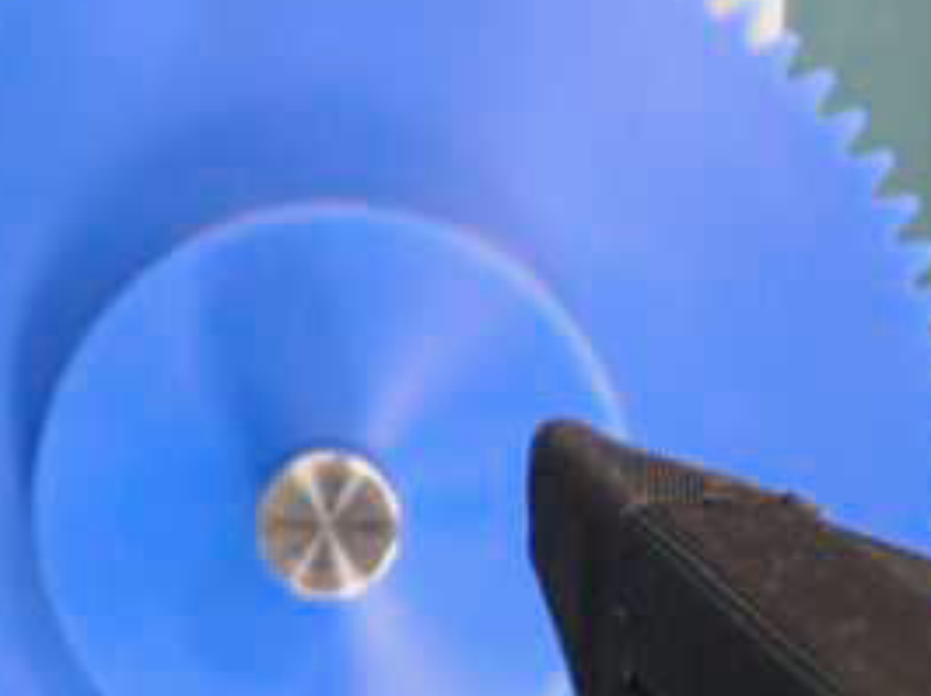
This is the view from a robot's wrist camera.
1. Give me the width of the shaft @ [330, 519], please. [cm]
A gripper closing on the shaft @ [330, 519] needs an opening of about 1.2 cm.
2. What's the z-distance of the shaft @ [330, 519] from the camera, in cm?
From where the picture was taken, the shaft @ [330, 519] is about 19.2 cm away.
